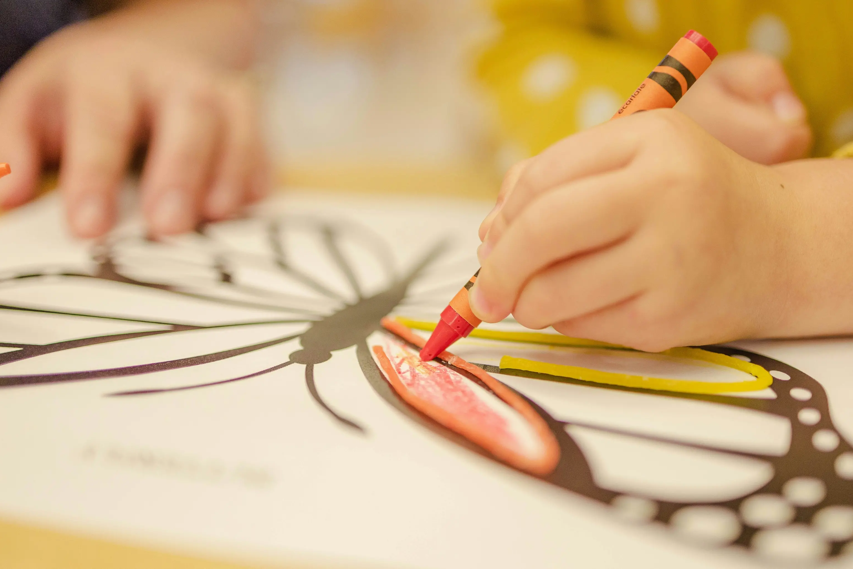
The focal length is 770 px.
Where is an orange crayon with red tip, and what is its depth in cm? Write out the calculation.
Location: (641, 100)
Edges: (420, 355), (704, 39)
Apparent size = √((704 - 420)² + (355 - 39)²) = 425 px
True size ≈ 8.8 cm
Distance from the camera = focal length × true size / apparent size = 770 × 8.8 / 425 = 15.9 cm
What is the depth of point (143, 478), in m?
0.130
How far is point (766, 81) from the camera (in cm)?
22.3
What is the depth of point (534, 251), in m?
0.143
